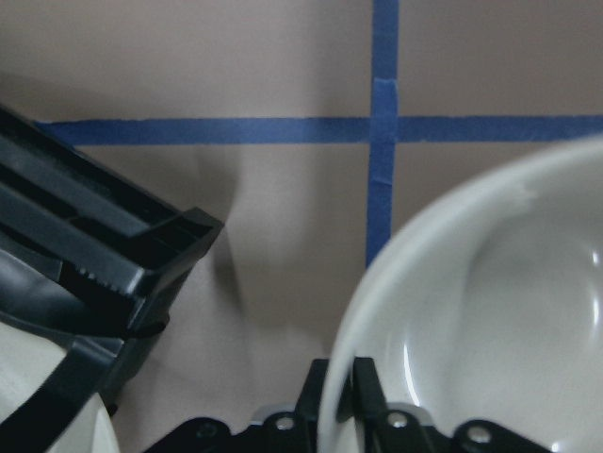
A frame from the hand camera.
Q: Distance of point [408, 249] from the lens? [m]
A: Approximately 0.158 m.
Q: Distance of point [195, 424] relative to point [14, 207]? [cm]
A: Approximately 6.7 cm.
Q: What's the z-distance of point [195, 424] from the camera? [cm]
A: Approximately 11.2 cm.
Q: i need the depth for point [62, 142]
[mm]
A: Approximately 165 mm.
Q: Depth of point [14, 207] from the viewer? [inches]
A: Approximately 3.8 in.
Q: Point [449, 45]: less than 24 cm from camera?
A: Yep.
